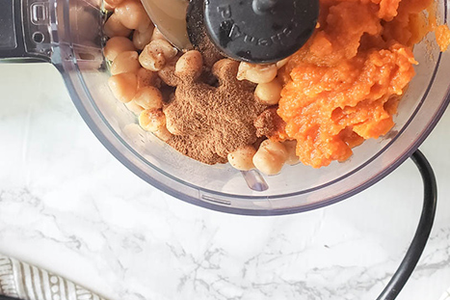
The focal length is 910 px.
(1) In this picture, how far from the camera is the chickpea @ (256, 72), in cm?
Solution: Depth: 37 centimeters.
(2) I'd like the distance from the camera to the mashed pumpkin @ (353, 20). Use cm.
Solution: Somewhere near 34 centimeters.
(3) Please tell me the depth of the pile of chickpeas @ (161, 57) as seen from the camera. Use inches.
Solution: 15 inches.
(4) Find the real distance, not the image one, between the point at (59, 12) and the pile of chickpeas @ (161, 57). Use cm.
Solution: roughly 5 centimeters
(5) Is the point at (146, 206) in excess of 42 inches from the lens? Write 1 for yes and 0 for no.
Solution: 0
